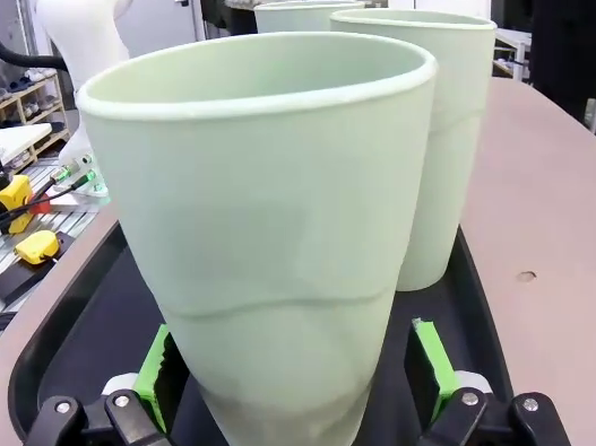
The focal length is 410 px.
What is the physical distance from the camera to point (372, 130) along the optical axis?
0.206 ft

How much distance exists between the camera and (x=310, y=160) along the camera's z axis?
0.201ft

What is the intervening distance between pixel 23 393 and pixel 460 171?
0.26 metres

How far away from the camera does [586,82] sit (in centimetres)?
154.0

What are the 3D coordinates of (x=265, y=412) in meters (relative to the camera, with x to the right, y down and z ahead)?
(-0.009, 0.054, 0.108)

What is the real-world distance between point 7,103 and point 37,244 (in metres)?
2.55

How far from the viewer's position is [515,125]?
488mm

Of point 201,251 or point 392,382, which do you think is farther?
point 392,382

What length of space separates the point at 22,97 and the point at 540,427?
11.175 ft

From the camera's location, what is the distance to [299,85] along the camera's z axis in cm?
12.6

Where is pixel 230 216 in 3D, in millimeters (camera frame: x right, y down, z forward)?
(-11, -1, 66)

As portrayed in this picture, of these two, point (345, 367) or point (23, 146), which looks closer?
point (345, 367)

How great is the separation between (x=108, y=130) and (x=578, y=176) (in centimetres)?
44.9

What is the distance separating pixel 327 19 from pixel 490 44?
0.420 ft

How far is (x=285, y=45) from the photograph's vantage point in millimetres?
120

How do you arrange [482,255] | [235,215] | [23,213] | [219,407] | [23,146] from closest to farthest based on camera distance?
[235,215]
[219,407]
[482,255]
[23,213]
[23,146]

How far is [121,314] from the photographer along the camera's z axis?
23.8 cm

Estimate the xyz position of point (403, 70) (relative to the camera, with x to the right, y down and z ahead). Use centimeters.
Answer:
(2.6, -3.7, 9.3)

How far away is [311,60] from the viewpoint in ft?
0.40

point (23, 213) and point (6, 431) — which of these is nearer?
point (6, 431)

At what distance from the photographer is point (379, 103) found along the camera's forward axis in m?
0.06

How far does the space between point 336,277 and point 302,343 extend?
2.0 centimetres

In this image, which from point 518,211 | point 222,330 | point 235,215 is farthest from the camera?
point 518,211
